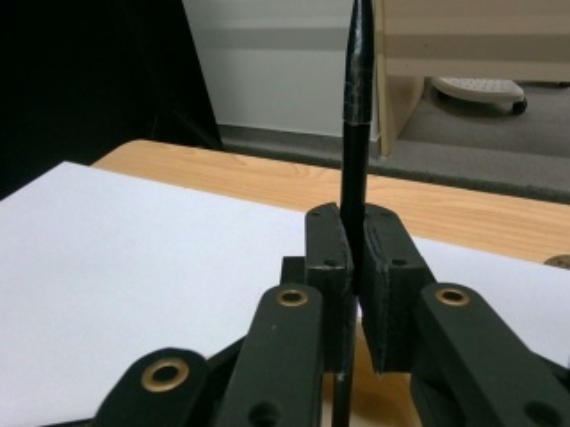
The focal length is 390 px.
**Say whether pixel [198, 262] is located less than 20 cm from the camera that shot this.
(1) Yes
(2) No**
2

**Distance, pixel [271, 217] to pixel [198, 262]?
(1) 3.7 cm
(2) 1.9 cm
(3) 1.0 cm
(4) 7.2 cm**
4

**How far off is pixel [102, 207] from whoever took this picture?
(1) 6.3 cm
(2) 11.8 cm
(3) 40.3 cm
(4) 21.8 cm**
3

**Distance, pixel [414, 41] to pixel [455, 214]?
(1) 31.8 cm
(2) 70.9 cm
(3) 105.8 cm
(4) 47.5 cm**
3

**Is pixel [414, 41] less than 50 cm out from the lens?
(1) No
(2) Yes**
1

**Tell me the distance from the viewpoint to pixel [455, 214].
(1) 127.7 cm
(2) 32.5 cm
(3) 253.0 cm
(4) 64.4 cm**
2

